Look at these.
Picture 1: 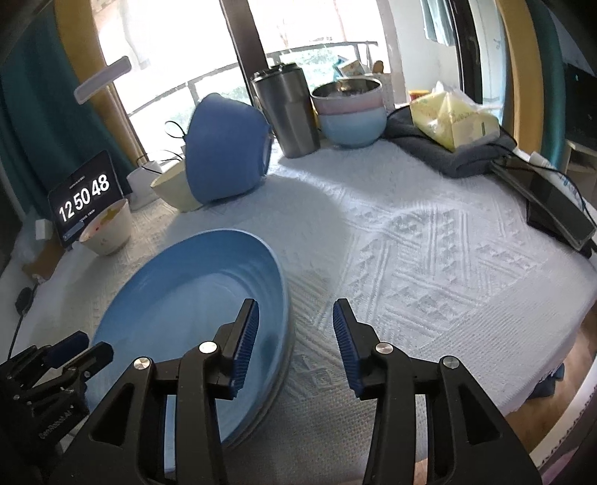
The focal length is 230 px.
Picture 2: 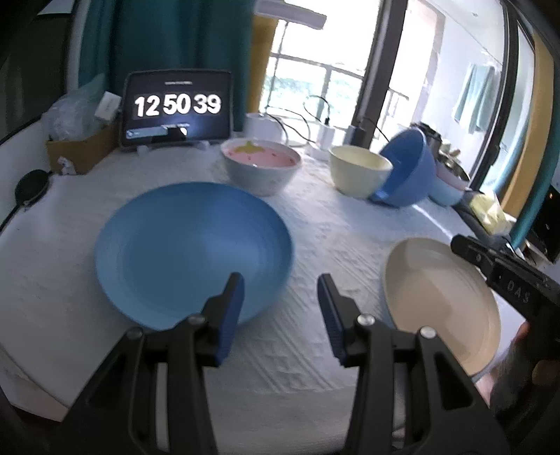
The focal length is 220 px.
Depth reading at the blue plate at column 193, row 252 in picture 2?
roughly 20.2 cm
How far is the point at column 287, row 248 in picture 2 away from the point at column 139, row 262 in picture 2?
roughly 14.5 cm
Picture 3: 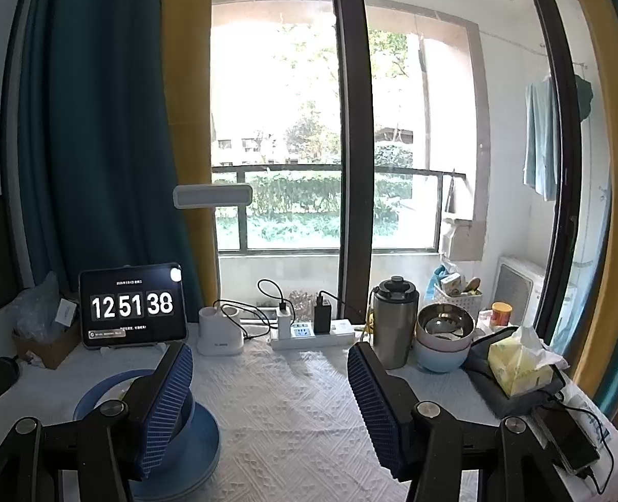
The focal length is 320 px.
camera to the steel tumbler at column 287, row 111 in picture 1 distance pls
roughly 32.6 cm
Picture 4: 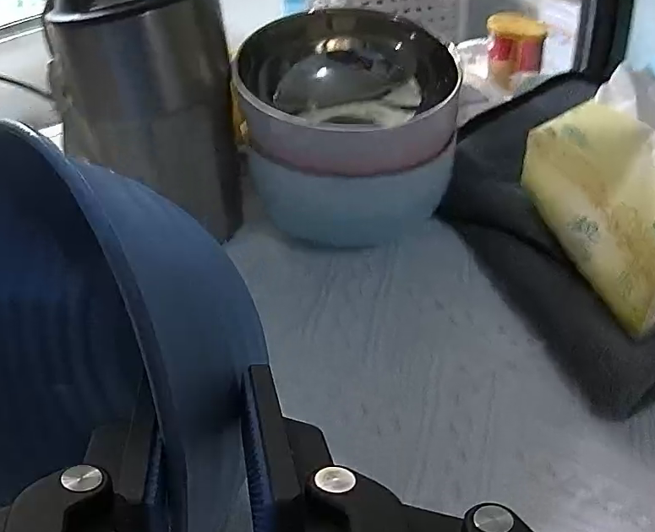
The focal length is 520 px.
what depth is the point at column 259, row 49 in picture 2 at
roughly 36.1 cm
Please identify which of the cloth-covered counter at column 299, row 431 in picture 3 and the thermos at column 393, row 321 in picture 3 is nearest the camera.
the cloth-covered counter
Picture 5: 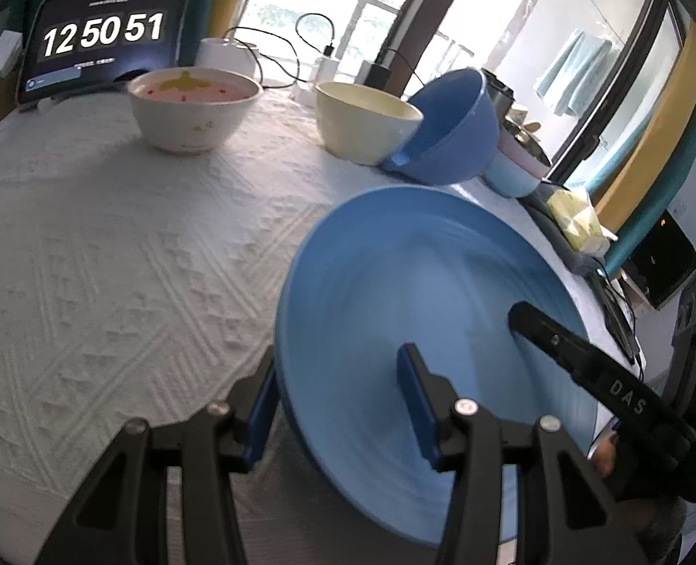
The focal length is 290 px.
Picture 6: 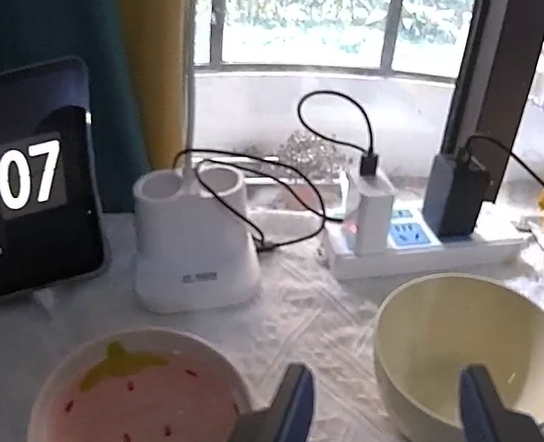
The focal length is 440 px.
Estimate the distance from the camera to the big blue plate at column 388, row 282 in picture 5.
roughly 15.4 cm
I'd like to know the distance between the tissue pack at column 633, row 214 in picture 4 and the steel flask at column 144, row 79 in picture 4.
roughly 24.2 cm
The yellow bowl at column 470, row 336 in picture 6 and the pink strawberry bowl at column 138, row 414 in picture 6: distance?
roughly 22.3 cm
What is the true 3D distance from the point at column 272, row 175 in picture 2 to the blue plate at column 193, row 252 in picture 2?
roughly 13.6 cm
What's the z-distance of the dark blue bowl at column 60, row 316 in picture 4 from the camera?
roughly 17.1 cm
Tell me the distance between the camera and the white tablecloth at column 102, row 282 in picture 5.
roughly 11.7 cm
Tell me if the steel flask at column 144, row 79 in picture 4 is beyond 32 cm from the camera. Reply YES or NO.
NO
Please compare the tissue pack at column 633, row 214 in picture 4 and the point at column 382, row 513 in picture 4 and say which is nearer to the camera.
the point at column 382, row 513 in picture 4
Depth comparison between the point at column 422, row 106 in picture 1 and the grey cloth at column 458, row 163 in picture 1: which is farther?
the point at column 422, row 106 in picture 1
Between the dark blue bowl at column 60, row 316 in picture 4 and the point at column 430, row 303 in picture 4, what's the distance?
roughly 18.3 cm
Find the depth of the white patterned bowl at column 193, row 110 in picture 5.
roughly 15.7 cm
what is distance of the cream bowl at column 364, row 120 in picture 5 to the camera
roughly 24.2 cm
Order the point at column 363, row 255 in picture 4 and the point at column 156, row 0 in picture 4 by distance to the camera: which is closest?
the point at column 156, row 0 in picture 4
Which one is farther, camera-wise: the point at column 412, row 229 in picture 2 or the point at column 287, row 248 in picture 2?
the point at column 412, row 229 in picture 2
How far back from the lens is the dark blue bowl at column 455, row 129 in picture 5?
roughly 22.2 cm
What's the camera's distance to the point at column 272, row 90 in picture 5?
roughly 37.3 cm
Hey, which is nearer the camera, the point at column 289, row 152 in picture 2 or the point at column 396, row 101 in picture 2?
the point at column 289, row 152 in picture 2
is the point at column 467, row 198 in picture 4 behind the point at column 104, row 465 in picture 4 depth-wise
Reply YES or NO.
YES
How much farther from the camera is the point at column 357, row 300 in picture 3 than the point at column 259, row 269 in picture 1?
69.2 cm
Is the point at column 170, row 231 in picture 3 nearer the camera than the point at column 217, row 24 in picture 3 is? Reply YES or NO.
YES
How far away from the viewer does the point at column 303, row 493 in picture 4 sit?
roughly 8.1 cm
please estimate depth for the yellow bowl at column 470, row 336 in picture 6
roughly 26.4 cm
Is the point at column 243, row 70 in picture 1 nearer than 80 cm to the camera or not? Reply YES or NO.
YES
